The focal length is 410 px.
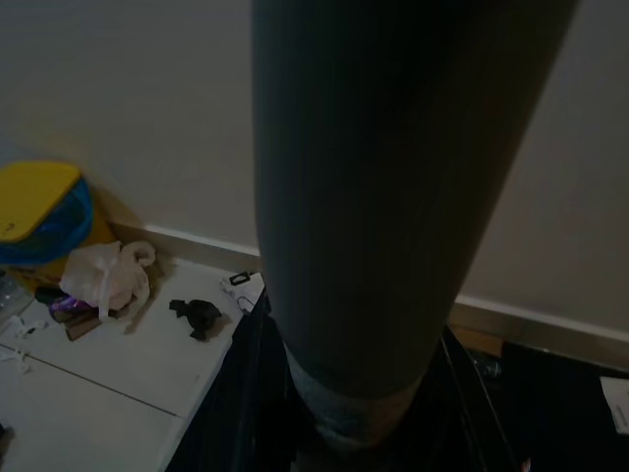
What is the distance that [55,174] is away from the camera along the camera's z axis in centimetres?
93.2

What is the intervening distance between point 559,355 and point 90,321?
1023 mm

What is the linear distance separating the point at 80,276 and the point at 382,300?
40.09 inches

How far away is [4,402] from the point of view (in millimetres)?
866

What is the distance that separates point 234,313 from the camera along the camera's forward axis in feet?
3.008

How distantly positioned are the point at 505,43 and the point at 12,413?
1120mm

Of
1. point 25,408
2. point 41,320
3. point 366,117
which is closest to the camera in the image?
point 366,117

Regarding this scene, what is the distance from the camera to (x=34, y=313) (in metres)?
0.993

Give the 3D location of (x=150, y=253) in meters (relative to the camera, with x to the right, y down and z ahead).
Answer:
(-0.415, 0.044, 1.012)

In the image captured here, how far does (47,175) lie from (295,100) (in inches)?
43.03

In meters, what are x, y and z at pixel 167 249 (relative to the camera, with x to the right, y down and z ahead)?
(-0.378, 0.034, 1.033)

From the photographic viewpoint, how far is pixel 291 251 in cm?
6.1

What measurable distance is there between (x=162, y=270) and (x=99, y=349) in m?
0.231

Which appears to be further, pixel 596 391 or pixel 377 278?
pixel 596 391

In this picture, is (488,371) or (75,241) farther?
(75,241)

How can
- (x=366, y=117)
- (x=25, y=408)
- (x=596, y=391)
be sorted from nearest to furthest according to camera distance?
(x=366, y=117), (x=596, y=391), (x=25, y=408)

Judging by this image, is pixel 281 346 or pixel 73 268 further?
pixel 73 268

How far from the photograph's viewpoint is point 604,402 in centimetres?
69.6

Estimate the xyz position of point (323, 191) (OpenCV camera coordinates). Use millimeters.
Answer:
(1, -6, 53)

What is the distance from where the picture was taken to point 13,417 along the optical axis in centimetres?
84.4

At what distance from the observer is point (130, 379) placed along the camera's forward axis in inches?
33.84

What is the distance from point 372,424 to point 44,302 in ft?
3.776

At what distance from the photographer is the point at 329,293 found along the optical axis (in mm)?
62
